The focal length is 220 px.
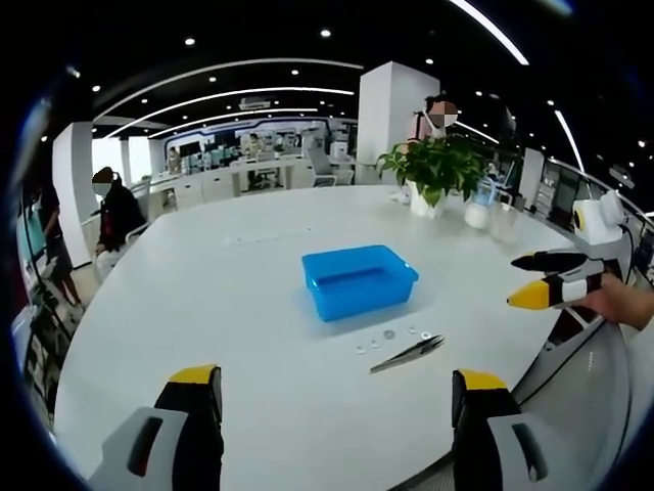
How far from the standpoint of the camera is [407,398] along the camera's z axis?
210 millimetres

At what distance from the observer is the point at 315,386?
0.226 m

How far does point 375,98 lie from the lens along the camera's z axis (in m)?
2.408

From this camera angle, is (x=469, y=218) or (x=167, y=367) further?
(x=469, y=218)

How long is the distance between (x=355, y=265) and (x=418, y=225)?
37.1 cm

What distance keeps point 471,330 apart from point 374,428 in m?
0.224

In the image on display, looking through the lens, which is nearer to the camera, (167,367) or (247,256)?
(167,367)

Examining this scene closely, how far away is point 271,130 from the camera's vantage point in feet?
13.036

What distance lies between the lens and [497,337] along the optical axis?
277 mm

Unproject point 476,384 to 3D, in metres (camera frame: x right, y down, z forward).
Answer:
(0.065, 0.056, 0.074)

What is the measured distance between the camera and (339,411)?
19.8 centimetres

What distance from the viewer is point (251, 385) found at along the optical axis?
218 mm

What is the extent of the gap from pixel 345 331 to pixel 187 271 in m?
0.388

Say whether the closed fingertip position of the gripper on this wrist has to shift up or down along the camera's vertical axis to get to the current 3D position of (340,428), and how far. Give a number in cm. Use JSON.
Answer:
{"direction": "down", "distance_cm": 11.6}

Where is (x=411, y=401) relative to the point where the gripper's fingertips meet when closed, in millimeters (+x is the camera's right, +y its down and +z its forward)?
(83, 103, 90)

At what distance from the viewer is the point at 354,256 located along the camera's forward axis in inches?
16.12

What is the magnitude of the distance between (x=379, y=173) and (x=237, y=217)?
1.790ft

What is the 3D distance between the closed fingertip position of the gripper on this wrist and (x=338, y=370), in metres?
0.150

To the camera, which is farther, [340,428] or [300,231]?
[300,231]

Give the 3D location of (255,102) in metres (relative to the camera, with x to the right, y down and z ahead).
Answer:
(-1.817, -3.565, 3.507)

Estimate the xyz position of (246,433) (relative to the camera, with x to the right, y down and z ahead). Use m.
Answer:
(-0.099, 0.182, 0.163)

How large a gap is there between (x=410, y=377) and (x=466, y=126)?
567.1cm

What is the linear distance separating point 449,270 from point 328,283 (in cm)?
27.9

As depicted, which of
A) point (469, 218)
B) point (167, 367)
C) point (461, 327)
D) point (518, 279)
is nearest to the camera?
point (167, 367)

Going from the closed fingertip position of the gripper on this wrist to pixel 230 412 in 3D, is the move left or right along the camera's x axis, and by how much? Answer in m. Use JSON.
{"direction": "left", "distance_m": 0.127}

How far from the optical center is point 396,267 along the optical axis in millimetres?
391

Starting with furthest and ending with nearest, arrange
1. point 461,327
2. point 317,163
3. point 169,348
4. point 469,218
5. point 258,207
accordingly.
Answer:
point 317,163, point 258,207, point 469,218, point 461,327, point 169,348
